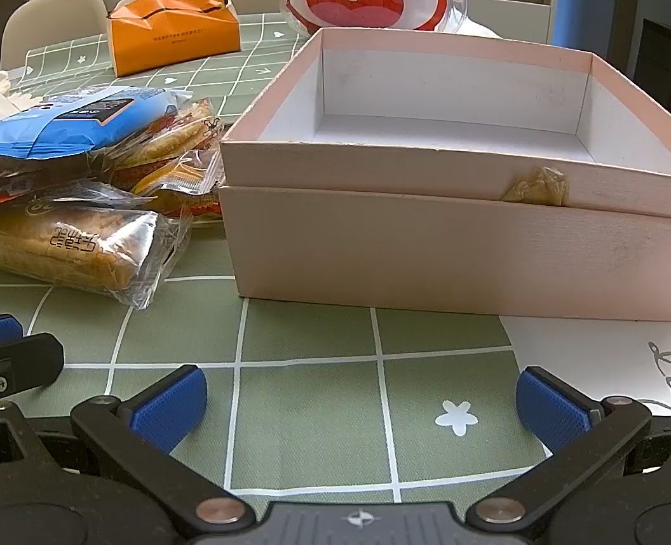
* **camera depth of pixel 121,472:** 7 centimeters.
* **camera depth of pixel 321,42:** 29 centimeters.
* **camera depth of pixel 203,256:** 21 centimeters.
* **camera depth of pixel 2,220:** 19 centimeters.
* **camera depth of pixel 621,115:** 23 centimeters.
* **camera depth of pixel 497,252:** 16 centimeters.
